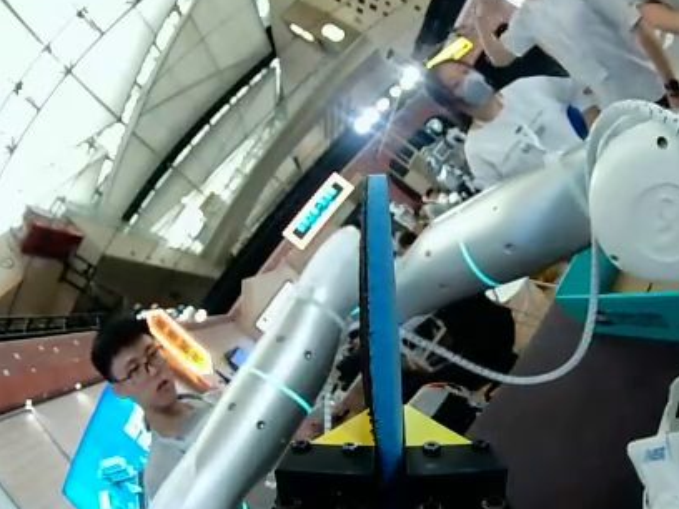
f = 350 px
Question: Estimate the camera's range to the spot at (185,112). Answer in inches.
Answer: Close to 215.8 inches.

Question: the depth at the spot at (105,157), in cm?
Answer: Its depth is about 450.6 centimetres.

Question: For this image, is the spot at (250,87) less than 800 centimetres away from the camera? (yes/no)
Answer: Yes.

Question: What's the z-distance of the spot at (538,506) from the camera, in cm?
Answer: That's 43.6 centimetres.

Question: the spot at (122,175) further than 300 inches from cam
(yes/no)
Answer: No.

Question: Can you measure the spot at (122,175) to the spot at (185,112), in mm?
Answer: Best guess: 1544 millimetres.

